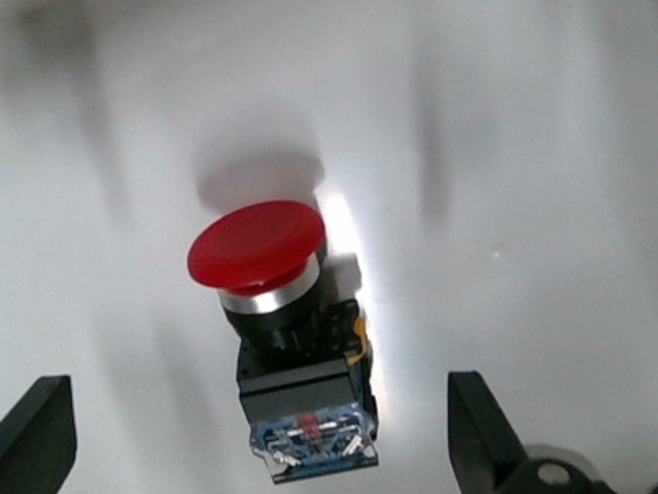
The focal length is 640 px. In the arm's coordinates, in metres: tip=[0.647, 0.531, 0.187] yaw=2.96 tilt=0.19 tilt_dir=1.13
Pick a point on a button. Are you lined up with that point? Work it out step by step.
Button: pixel (274, 332)
Going straight down, the gripper lands at: (265, 354)
Offset right in the picture ≈ 0.003 m
Offset up in the picture ≈ 0.010 m
Picture right, in the arm's axes = (cos(yaw), sin(yaw)) = (cos(2.96), sin(2.96)) = (-0.984, 0.181)
Picture up, in the arm's axes = (-sin(yaw), cos(yaw)) = (-0.181, -0.984)
Move = offset right * picture right + offset up * picture up = 0.003 * (-0.984, 0.181) + 0.010 * (-0.181, -0.984) = (-0.005, -0.009) m
Target = tip + move = (0.647, 0.531) + (-0.005, -0.009) = (0.642, 0.522) m
Distance to move = sqrt((-0.005)^2 + (-0.009)^2) = 0.010 m
Lined up (within 0.02 m)? 0.010 < 0.02, so yes
